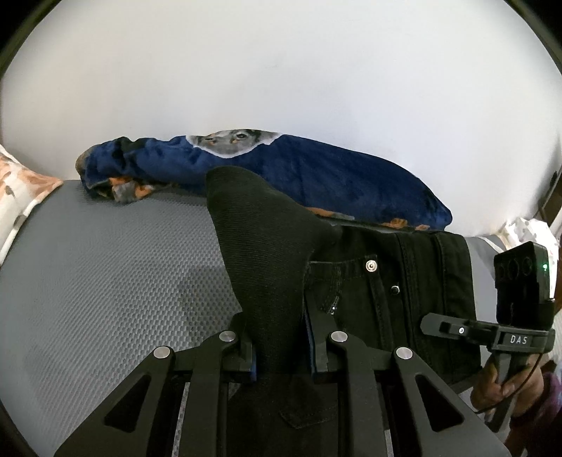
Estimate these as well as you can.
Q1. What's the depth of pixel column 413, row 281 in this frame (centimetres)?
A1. 15.8 cm.

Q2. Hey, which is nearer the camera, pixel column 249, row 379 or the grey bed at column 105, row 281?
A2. Pixel column 249, row 379.

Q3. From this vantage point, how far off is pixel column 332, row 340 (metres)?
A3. 0.075 m.

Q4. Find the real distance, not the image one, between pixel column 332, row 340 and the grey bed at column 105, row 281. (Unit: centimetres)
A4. 23.7 cm.

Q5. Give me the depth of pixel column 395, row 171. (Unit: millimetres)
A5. 365 mm.

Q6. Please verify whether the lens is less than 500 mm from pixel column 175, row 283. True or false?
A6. True.

